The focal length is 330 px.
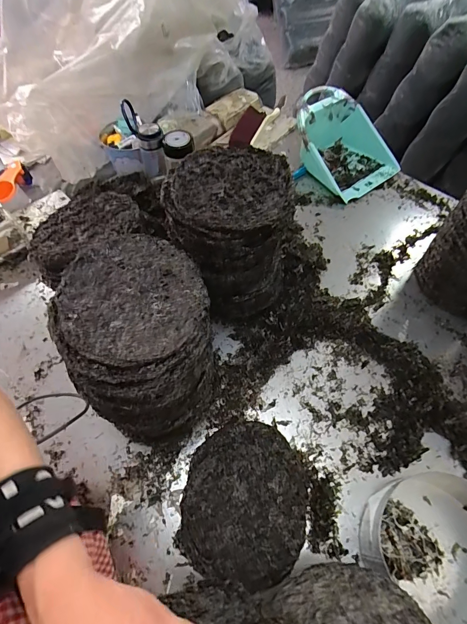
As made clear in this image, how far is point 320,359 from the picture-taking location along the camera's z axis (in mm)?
682

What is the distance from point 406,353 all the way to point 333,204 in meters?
0.467

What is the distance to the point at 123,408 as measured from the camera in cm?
42.4

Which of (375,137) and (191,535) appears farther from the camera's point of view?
(375,137)

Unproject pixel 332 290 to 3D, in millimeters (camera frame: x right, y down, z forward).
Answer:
(234, -51, 767)

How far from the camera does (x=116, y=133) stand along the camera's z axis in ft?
2.952

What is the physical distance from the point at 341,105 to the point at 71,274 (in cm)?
93.6

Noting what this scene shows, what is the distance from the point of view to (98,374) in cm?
40.2

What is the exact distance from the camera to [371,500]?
21.07 inches

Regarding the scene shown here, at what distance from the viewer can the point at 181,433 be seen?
1.936ft

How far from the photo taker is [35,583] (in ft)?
0.813

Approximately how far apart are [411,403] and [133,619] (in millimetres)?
555

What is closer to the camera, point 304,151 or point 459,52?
point 304,151

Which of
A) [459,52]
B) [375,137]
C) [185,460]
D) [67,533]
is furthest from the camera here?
[459,52]

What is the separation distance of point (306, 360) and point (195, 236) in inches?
13.81

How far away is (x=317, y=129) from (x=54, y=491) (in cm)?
105.7

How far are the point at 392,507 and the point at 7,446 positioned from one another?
1.794 feet

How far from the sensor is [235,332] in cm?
71.2

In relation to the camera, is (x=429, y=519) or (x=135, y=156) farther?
(x=135, y=156)

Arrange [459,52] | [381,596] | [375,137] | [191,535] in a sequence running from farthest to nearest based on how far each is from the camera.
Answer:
[459,52], [375,137], [191,535], [381,596]

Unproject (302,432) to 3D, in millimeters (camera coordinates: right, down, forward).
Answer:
(127, 223, 602)

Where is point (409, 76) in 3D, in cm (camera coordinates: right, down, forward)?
(81.2, -108.8, 150.4)

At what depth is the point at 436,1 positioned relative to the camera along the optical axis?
1452 mm
